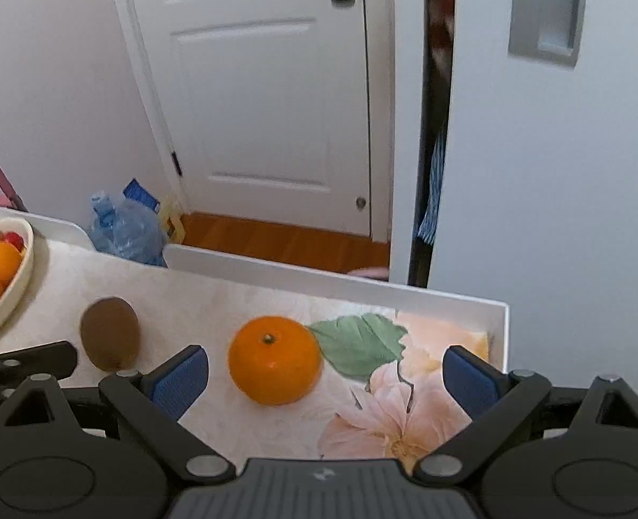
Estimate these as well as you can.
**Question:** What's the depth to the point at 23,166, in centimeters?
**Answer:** It's 87.3 cm away.

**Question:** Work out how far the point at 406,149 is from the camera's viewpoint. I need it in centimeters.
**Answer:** Somewhere near 27.2 cm.

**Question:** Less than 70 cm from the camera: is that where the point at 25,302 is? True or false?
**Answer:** True.

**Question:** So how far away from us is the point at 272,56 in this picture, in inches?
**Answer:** Roughly 41.4 in from the viewpoint.

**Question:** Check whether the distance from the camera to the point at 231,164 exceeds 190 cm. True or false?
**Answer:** False.

